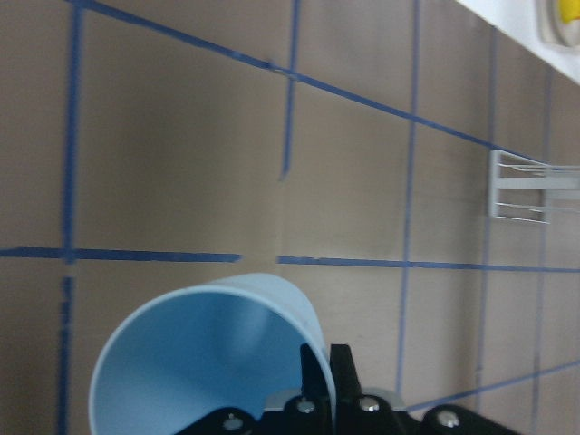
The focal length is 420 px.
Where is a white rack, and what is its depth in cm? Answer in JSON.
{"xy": [526, 186], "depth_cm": 78.6}
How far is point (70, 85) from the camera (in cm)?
39.0
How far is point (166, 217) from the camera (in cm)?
44.9
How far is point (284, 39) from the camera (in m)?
0.526
